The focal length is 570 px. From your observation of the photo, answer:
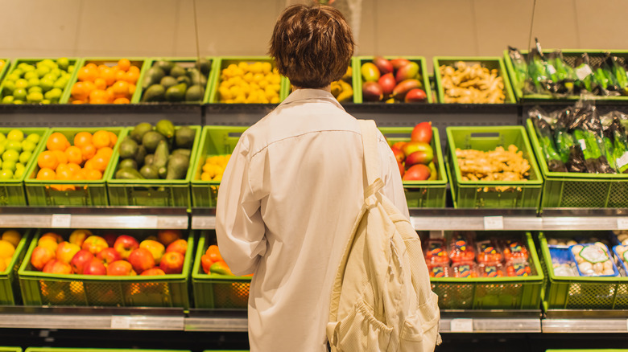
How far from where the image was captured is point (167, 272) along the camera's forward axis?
106 inches

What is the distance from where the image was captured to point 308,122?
1.66m

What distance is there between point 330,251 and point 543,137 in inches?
61.3

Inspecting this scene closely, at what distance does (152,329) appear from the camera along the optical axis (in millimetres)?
2676

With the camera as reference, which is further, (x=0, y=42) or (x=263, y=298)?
(x=0, y=42)

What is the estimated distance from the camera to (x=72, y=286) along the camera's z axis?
267 cm

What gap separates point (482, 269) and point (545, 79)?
1030mm

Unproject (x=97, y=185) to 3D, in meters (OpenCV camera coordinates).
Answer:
(-1.00, 0.04, 2.64)

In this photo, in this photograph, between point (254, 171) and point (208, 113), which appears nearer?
point (254, 171)

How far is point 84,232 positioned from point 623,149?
270 cm

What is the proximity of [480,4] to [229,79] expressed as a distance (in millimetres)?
2180

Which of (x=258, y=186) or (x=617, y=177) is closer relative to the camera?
(x=258, y=186)

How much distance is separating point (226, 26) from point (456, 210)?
197 cm

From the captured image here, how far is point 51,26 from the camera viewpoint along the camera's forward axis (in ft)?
12.0

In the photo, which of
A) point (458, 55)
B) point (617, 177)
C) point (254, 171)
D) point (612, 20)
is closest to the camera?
point (254, 171)

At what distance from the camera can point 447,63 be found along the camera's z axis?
3254 mm

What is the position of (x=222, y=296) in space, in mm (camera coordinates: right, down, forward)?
(-428, 568, 2680)

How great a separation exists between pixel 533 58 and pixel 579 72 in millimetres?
244

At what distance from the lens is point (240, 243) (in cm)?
172

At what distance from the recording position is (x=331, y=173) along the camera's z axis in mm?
1664

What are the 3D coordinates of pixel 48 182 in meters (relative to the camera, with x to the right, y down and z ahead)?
(-1.22, 0.03, 2.63)

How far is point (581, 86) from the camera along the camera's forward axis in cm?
295

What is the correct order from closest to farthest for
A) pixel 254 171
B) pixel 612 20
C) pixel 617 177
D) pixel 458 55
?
pixel 254 171 < pixel 617 177 < pixel 612 20 < pixel 458 55
